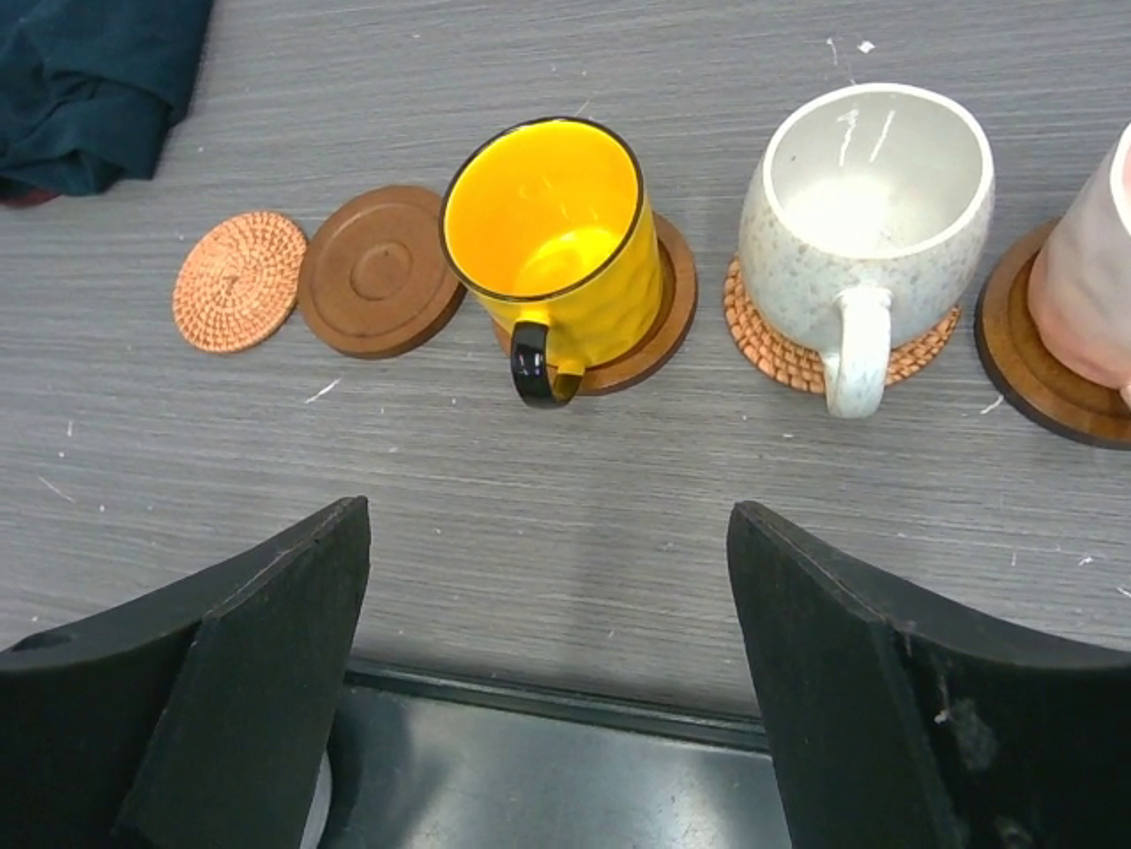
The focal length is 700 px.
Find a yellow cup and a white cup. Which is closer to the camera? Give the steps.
Yellow cup: at (548, 230), depth ≈ 35.5 cm
White cup: at (866, 204), depth ≈ 29.4 cm
Compare the depths: 29.4 < 35.5
Closer to the camera: white cup
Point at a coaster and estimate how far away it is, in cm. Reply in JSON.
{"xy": [674, 329], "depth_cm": 34.3}
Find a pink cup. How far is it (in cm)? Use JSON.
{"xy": [1087, 283], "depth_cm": 24.5}
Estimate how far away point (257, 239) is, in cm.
44.2
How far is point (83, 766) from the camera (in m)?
0.061
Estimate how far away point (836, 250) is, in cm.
24.6
